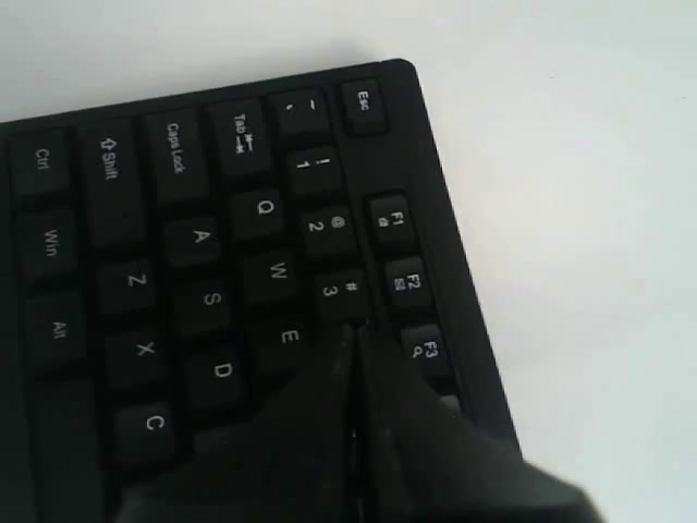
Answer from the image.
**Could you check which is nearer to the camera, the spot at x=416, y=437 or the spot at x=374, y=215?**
The spot at x=416, y=437

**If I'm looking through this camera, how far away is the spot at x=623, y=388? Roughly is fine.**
About 17 cm

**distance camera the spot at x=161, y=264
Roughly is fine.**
About 15 cm

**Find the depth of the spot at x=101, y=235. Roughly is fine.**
About 15 cm

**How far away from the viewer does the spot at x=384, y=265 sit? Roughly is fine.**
About 15 cm

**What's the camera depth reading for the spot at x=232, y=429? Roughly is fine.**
About 14 cm

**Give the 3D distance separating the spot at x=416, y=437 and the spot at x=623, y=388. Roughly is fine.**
About 12 cm

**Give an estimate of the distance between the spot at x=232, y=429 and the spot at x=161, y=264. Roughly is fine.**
About 5 cm

